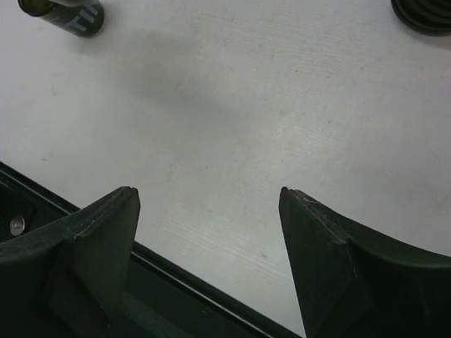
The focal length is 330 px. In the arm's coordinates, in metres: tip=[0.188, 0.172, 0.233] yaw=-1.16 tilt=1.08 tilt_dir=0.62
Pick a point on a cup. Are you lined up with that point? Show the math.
Cup: at (82, 20)
Where the gripper would land if lowered straight down: (283, 188)
Error right in the image ≈ -0.271 m
Error up in the image ≈ 0.240 m
Image right, in the arm's axes = (cos(yaw), sin(yaw)) = (cos(-1.16), sin(-1.16)) = (0.399, -0.917)
Image up, in the arm's axes = (-sin(yaw), cos(yaw)) = (0.917, 0.399)
Move = error right × image right + error up × image up = -0.271 × (0.399, -0.917) + 0.240 × (0.917, 0.399) = (0.112, 0.344) m
New position = tip + move = (0.188, 0.172) + (0.112, 0.344) = (0.300, 0.516) m
Length of the move = √(0.112² + 0.344²) = 0.362 m
Lined up (within 0.02 m)? 0.362 ≥ 0.02, so no
